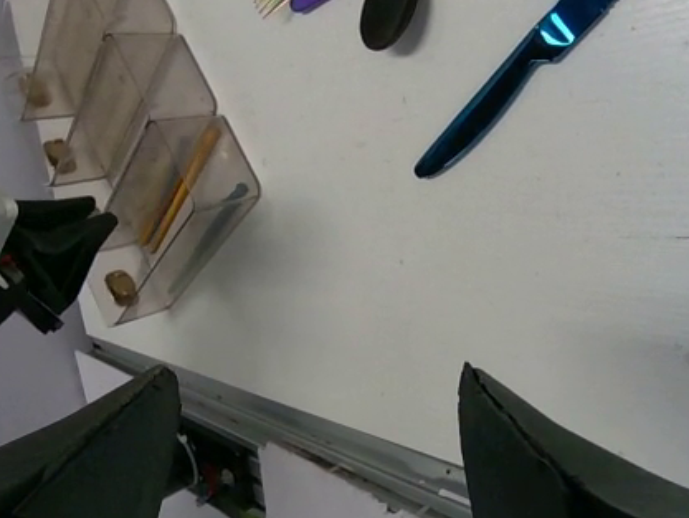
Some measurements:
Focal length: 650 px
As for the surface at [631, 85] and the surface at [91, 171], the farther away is the surface at [91, 171].
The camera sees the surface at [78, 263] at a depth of 47.6 cm.
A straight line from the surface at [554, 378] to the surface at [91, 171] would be 52.6 cm long.
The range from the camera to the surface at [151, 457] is 12.3 cm.
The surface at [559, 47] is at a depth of 30.7 cm.
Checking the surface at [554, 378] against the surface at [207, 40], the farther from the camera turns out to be the surface at [207, 40].
